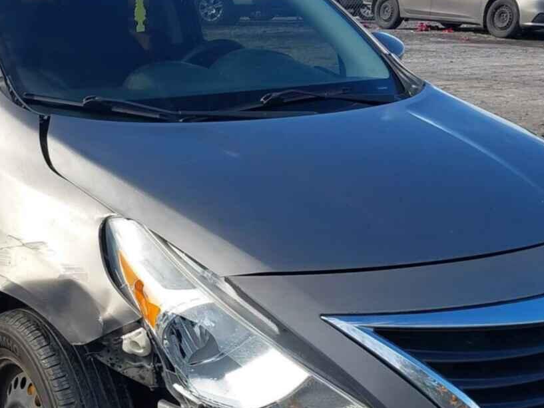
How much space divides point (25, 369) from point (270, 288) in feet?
2.30

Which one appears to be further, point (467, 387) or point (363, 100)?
point (363, 100)

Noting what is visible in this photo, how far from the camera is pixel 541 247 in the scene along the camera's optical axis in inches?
95.8

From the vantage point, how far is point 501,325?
2186mm

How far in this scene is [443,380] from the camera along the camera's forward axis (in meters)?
2.09

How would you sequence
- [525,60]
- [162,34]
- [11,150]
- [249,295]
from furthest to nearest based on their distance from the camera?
[525,60]
[162,34]
[11,150]
[249,295]

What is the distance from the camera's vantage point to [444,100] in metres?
3.41

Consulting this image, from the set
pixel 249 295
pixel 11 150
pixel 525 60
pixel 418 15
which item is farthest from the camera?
pixel 418 15

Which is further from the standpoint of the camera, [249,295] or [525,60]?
[525,60]

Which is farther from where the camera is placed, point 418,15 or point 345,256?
point 418,15

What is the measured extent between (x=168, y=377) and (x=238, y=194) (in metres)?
0.51

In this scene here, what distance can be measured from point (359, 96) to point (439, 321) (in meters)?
1.27

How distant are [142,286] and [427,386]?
644 millimetres

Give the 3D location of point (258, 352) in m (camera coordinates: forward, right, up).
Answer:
(2.06, -0.03, -0.31)

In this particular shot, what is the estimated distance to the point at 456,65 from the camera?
44.8 ft

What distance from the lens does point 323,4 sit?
3.88 m

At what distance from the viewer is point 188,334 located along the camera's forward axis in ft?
6.91

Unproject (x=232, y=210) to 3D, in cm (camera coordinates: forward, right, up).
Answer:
(231, -9, -2)

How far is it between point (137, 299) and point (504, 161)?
1.22 metres

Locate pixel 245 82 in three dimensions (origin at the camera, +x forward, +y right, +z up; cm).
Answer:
(312, -9, 37)

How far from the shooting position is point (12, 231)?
2.47 meters

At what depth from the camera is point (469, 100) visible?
1038cm

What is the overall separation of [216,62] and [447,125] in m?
0.74
